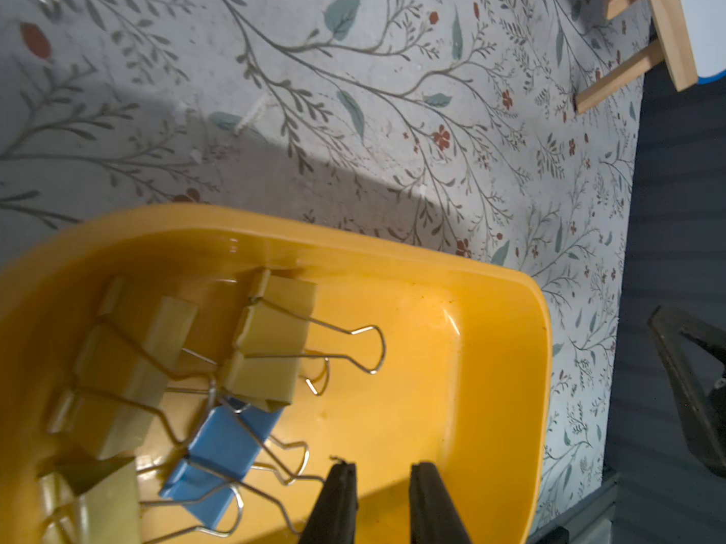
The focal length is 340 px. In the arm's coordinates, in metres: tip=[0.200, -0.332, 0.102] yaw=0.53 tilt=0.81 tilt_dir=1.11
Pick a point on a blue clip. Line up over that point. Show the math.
Blue clip: pixel (224, 446)
Spot straight below the gripper: (280, 410)
Gap right in the picture ≈ -0.021 m
Gap up in the picture ≈ -0.010 m
Picture right, in the arm's axes = (cos(yaw), sin(yaw)) = (cos(0.53), sin(0.53)) = (0.863, 0.506)
Picture up, in the arm's axes = (-sin(yaw), cos(yaw)) = (-0.506, 0.863)
Move = gap right × picture right + gap up × picture up = -0.021 × (0.863, 0.506) + (-0.010) × (-0.506, 0.863) = (-0.013, -0.019) m
New position = tip + move = (0.200, -0.332) + (-0.013, -0.019) = (0.187, -0.351) m
Length of the move = √((-0.013)² + (-0.019)²) = 0.023 m
Lined up already (within 0.02 m)? 0.023 ≥ 0.02, so no
